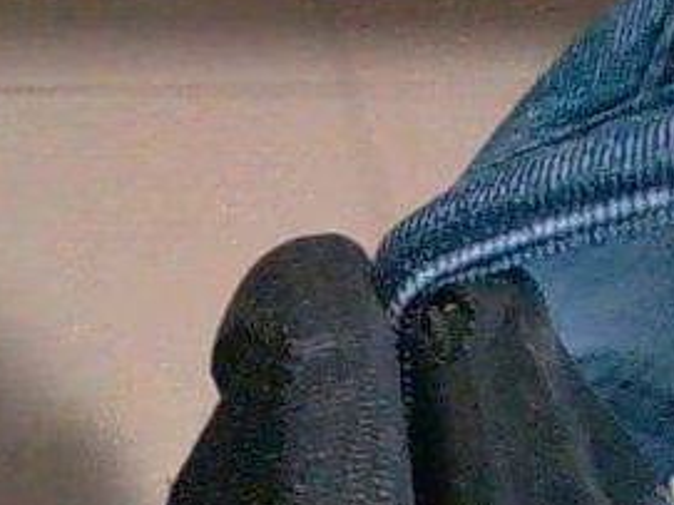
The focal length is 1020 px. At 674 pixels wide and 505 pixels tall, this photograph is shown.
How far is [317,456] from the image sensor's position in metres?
0.06

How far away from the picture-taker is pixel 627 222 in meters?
0.08

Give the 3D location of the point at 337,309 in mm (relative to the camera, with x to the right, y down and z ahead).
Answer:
(0, 4, 76)

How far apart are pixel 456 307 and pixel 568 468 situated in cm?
1.9

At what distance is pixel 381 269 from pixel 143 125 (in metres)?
0.84

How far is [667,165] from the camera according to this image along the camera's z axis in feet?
0.27

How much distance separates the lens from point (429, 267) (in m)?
0.08

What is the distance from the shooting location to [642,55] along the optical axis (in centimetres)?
9.9

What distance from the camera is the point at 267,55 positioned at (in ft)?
3.20

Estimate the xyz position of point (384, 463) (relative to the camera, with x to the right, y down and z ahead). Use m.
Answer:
(0.003, 0.014, 0.065)

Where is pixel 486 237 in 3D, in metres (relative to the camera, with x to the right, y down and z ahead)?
(0.012, -0.001, 0.084)

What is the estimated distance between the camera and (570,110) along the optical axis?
10.0 centimetres

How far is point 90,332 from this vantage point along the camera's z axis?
0.81m

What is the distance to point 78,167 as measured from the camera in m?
0.86

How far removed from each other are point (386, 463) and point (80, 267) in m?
0.79
